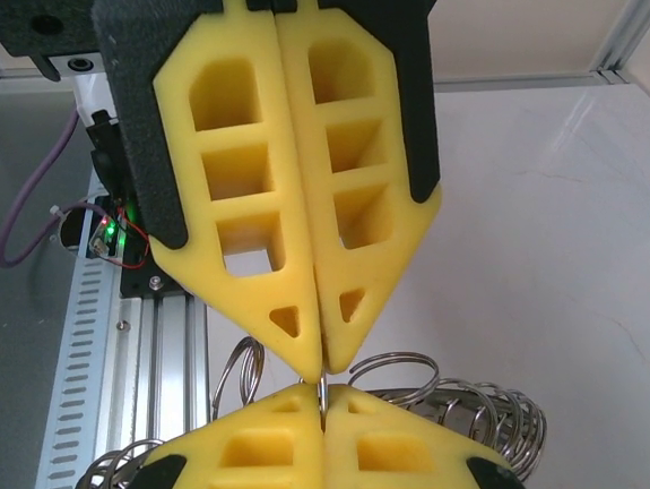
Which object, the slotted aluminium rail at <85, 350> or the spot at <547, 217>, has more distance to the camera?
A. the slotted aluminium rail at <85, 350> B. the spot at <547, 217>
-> B.
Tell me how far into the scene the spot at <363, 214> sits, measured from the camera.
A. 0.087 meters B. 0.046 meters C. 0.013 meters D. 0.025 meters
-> A.
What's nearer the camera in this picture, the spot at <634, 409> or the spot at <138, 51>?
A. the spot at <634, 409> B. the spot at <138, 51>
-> B.
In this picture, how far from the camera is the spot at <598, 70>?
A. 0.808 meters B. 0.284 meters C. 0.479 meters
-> A.
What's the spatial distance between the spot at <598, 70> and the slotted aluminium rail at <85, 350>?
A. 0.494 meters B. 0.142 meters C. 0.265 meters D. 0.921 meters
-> D.
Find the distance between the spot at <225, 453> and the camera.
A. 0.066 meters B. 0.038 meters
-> A.
